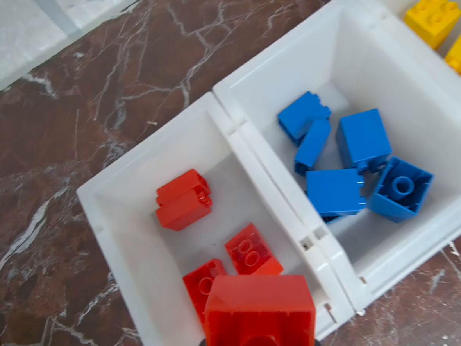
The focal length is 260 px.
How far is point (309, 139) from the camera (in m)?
0.221
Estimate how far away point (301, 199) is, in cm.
16.5
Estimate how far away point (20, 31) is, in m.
0.331
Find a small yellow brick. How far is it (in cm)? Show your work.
Position in the image: (433, 16)
Edges: (418, 2), (450, 31)
Apparent size = √((450 - 418)² + (31 - 2)²) = 43 px
True size ≈ 3.5 cm
Depth = focal length × true size / apparent size = 260 × 3.5 / 43 = 21.2 cm
